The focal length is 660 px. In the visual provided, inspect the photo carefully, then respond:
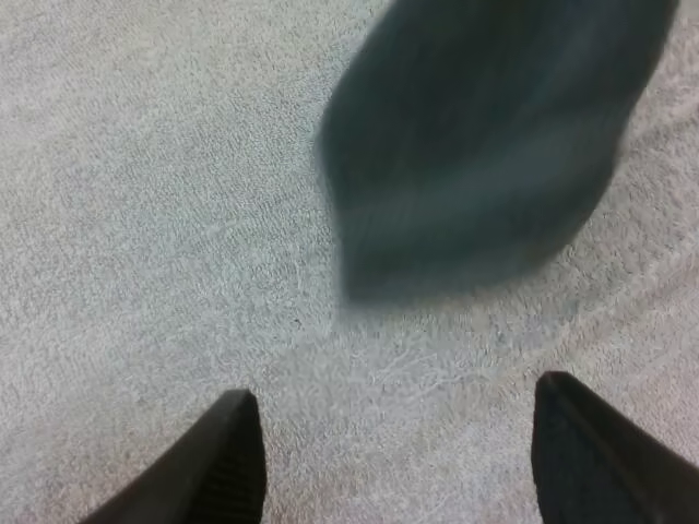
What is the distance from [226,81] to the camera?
36.0 cm

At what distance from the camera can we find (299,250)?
332 millimetres

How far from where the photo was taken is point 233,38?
368 millimetres

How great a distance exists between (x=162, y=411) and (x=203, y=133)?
14.4cm

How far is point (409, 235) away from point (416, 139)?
56 mm

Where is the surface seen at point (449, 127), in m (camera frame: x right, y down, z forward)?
(0.045, -0.078, 0.354)

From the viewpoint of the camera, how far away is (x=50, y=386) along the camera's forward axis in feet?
0.999

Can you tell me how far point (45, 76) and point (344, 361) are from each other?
21.9cm

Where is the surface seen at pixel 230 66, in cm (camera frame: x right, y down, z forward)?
(-7.2, -11.3, 36.3)

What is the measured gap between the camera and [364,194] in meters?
0.340

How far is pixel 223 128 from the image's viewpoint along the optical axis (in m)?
0.351

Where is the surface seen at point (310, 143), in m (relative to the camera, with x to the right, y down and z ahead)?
(-0.028, -0.069, 0.351)

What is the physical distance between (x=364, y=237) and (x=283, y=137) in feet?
0.234

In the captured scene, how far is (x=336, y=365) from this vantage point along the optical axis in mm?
313

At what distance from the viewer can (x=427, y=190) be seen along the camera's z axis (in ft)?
1.114

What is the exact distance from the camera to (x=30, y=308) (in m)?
0.315

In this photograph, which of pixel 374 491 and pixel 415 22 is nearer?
pixel 374 491

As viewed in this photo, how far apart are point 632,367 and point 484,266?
8.4 cm

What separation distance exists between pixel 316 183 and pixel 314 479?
0.146 m

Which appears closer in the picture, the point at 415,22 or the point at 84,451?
the point at 84,451

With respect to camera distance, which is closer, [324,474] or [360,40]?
[324,474]
